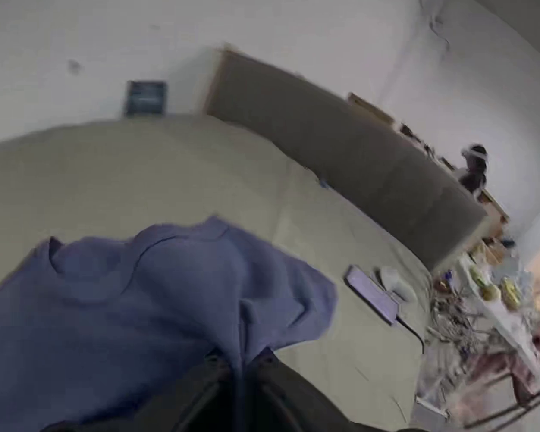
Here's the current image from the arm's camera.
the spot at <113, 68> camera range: 60.8 centimeters
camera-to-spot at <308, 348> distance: 33.2 centimeters
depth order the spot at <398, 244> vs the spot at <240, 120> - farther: the spot at <240, 120>
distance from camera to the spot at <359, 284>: 50.2 centimeters
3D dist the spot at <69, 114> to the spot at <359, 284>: 96.6 centimeters
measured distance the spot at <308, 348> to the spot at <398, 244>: 51.9 centimeters
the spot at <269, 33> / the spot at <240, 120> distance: 65.7 centimeters
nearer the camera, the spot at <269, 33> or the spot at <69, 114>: the spot at <69, 114>
